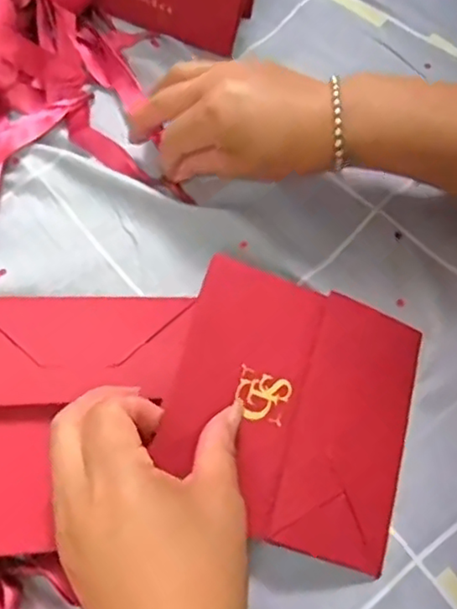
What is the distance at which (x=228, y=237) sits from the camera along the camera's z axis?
16.08 inches

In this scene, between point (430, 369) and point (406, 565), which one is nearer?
point (406, 565)

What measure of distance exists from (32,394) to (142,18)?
0.306 metres

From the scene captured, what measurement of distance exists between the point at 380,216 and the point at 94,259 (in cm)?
19.0

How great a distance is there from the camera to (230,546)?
26.9 centimetres

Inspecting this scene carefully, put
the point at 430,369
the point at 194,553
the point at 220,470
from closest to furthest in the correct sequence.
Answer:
1. the point at 194,553
2. the point at 220,470
3. the point at 430,369

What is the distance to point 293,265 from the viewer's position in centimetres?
40.0

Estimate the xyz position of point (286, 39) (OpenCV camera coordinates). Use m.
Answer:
(0.045, -0.208, 0.472)

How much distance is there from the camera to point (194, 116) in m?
0.360

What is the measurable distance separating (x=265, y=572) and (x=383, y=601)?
63mm

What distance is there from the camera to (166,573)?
256mm

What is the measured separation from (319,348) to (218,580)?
5.58 inches

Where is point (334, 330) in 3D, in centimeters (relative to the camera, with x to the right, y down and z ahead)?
(6.2, 1.5, 36.2)

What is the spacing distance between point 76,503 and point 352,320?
0.594ft

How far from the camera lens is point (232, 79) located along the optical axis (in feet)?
1.195

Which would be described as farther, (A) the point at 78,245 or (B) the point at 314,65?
(B) the point at 314,65

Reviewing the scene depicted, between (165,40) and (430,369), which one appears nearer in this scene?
(430,369)

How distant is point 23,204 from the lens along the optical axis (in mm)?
425

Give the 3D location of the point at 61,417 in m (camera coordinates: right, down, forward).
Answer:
(-0.077, 0.052, 0.302)

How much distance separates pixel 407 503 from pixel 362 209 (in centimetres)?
18.4

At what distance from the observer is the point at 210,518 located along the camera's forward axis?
0.271m

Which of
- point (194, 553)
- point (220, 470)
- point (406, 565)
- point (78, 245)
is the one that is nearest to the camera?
point (194, 553)

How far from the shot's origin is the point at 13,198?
426 mm
